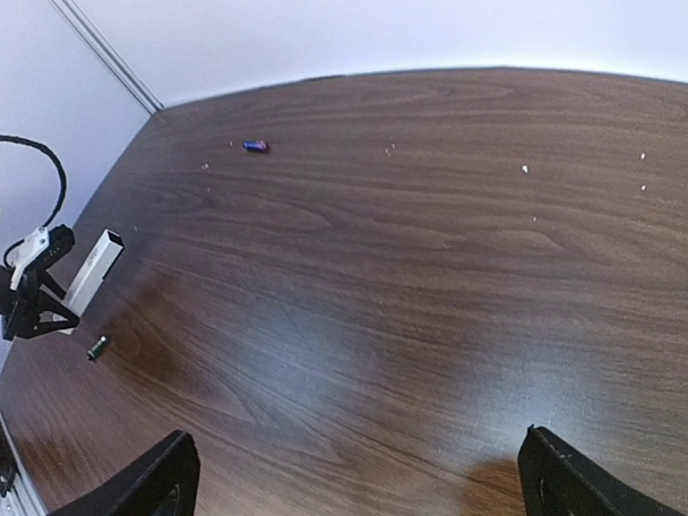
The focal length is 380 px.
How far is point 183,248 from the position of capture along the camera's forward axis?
0.432 m

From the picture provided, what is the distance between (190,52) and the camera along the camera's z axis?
0.585 m

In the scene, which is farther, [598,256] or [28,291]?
[28,291]

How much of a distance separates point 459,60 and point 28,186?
0.793m

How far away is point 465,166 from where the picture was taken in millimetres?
327

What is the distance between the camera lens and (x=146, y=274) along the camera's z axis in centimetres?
43.9

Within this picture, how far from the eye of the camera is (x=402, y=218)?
0.326 m

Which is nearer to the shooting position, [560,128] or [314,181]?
[560,128]

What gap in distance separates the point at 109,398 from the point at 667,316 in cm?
52.6

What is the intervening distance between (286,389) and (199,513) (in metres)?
0.135

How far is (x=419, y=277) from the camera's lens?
0.290 m

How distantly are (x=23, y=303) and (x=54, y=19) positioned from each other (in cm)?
64.4

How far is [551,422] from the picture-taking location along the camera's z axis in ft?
0.652

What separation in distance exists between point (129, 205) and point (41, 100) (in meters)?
0.355

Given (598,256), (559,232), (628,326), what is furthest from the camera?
(559,232)

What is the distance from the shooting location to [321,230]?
355 mm

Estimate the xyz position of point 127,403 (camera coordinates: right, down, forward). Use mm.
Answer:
(-231, 155, 345)

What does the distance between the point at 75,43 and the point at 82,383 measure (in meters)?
0.696

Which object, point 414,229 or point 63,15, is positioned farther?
point 63,15

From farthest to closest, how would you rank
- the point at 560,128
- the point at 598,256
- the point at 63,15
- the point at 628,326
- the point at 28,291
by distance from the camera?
the point at 63,15 → the point at 28,291 → the point at 560,128 → the point at 598,256 → the point at 628,326

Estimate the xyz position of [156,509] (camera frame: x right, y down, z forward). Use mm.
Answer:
(-46, 61, 72)

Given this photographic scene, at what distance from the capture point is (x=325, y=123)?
1.462 ft

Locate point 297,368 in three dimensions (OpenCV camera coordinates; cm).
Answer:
(-3.7, 8.6, 29.1)
